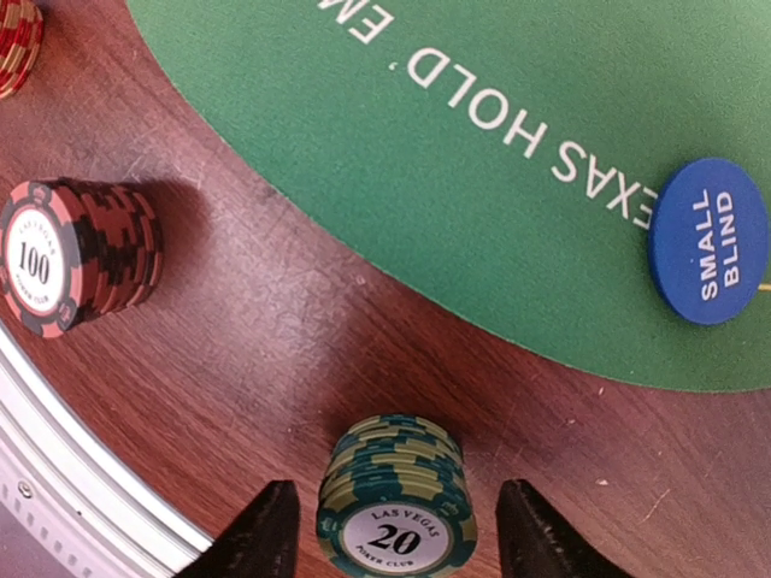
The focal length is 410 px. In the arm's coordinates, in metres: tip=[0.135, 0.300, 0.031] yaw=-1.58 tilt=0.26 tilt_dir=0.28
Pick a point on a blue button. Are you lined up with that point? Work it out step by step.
Blue button: at (707, 249)
Where the gripper would land: (398, 505)
Gap right in the picture ≈ 0.086 m
Gap up in the picture ≈ 0.063 m
Picture right, in the arm's axes = (cos(yaw), sin(yaw)) = (cos(-1.58), sin(-1.58)) = (-0.009, -1.000)
Picture up, in the arm's axes = (-sin(yaw), cos(yaw)) = (1.000, -0.009)
Move = gap right * picture right + gap up * picture up = 0.086 * (-0.009, -1.000) + 0.063 * (1.000, -0.009) = (0.062, -0.087) m
Target = tip + move = (0.135, 0.300) + (0.062, -0.087) = (0.197, 0.213) m
Length of the move = sqrt(0.062^2 + (-0.087)^2) = 0.107 m
Lined up (within 0.02 m)? 0.107 >= 0.02, so no
